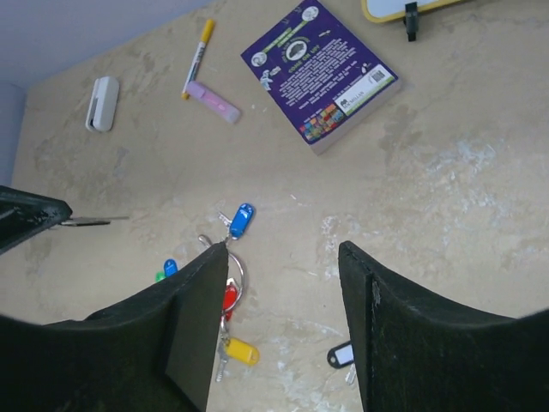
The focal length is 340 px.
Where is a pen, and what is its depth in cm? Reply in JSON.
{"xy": [207, 33], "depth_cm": 56.0}
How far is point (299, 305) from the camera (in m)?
0.398
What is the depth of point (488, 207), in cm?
33.5
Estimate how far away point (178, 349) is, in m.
0.078
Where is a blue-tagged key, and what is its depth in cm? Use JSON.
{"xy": [244, 214], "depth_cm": 45.0}
